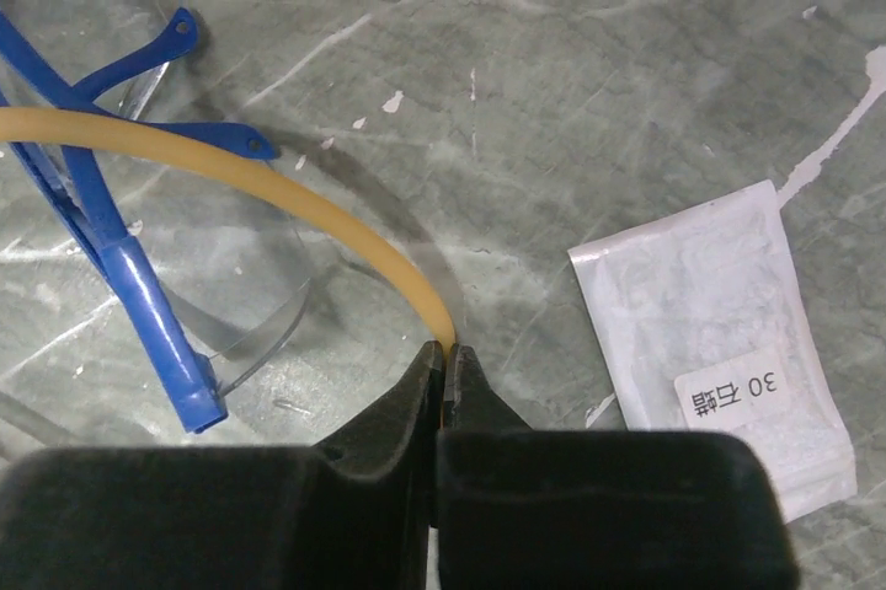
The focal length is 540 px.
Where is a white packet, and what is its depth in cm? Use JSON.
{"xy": [727, 357], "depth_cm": 15.0}
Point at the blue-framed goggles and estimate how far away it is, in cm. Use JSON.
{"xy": [124, 264], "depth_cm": 11.0}
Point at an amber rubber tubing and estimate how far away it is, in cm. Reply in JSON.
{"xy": [247, 166], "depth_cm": 11.9}
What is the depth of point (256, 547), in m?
0.030
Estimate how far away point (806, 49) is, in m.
0.143
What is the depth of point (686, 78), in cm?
14.5
